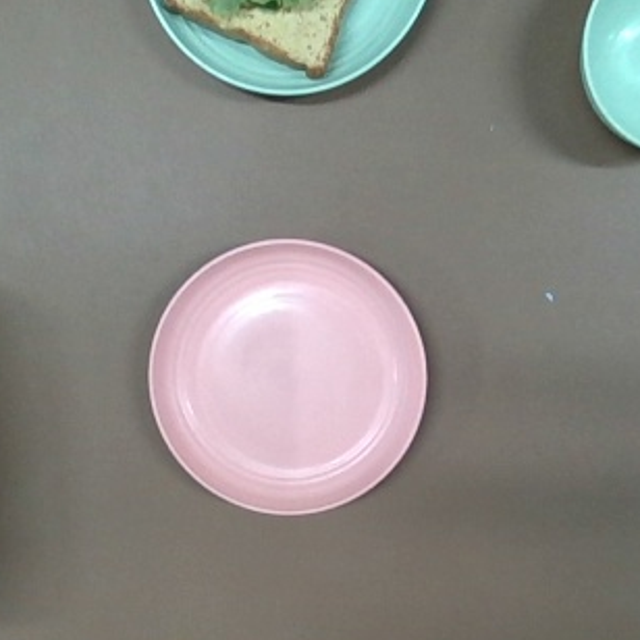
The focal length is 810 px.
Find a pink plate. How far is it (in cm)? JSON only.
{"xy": [285, 356], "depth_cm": 58.7}
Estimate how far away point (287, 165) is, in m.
0.57
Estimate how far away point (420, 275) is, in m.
0.58
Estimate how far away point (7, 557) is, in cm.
62.7
